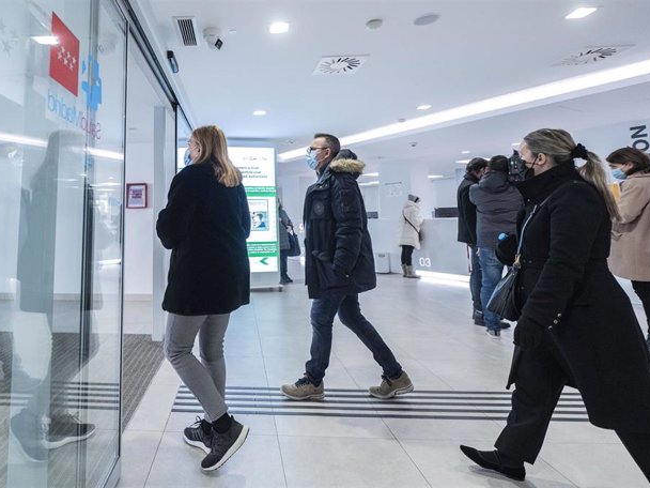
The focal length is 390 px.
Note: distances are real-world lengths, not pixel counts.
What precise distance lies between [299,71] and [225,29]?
1069 mm

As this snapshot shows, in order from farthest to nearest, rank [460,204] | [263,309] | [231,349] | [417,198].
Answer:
[417,198] → [263,309] → [460,204] → [231,349]

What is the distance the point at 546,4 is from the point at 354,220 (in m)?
2.70

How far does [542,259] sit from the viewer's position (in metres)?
1.49

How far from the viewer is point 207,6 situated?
3.07 m

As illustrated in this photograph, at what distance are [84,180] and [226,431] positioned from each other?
3.81 feet

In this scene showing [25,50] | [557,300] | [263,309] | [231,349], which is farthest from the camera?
[263,309]

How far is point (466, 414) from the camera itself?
2.22m

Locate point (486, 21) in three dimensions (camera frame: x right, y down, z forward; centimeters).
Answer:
(142, -194, 344)

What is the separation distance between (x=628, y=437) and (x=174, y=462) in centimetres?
176

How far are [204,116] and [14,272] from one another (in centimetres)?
515

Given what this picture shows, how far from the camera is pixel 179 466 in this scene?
172cm

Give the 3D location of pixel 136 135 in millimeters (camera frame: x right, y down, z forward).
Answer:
(-2688, -1545, 5571)

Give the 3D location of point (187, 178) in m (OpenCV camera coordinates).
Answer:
(-0.57, -0.27, 1.64)

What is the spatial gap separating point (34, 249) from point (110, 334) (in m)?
0.70

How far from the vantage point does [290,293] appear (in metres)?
6.41

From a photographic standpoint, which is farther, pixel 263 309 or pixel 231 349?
pixel 263 309

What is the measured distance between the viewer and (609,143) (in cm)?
631

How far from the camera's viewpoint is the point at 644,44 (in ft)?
13.3

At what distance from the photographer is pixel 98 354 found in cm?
158

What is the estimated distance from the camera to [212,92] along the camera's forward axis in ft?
15.8

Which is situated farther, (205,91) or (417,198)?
(417,198)
